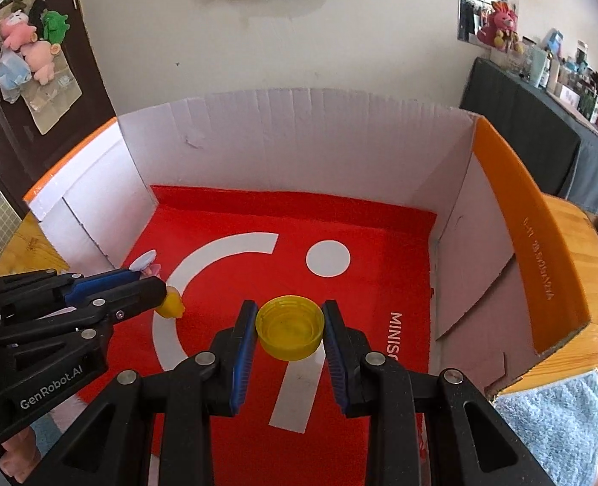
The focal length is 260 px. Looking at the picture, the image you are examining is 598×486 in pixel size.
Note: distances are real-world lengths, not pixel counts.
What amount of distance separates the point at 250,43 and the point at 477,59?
948mm

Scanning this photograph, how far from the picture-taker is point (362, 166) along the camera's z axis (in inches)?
6.61

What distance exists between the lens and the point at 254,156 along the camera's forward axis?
0.185 meters

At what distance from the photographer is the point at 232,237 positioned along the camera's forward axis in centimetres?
21.3

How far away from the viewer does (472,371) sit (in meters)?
0.095

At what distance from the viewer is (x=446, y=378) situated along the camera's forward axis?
65 mm

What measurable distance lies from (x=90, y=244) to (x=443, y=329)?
27.5 centimetres

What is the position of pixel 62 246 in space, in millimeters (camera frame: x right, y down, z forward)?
(-183, 3, 143)

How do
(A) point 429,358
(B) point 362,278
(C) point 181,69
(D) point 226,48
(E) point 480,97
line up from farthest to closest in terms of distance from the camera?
(C) point 181,69, (D) point 226,48, (E) point 480,97, (B) point 362,278, (A) point 429,358

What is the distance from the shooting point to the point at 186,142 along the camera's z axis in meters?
0.186

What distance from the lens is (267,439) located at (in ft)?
0.372

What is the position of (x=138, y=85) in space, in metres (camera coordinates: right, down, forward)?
(-0.834, -0.834, 1.009)

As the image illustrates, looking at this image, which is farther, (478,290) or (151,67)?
(151,67)

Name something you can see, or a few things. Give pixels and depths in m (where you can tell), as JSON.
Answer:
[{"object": "blue towel", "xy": [554, 429]}, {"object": "yellow bottle cap", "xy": [290, 325], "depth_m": 0.116}, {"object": "dark cluttered side table", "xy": [545, 122]}]

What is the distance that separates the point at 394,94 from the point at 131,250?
1131mm

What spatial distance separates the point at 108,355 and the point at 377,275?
21.0cm

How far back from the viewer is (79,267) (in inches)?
6.37
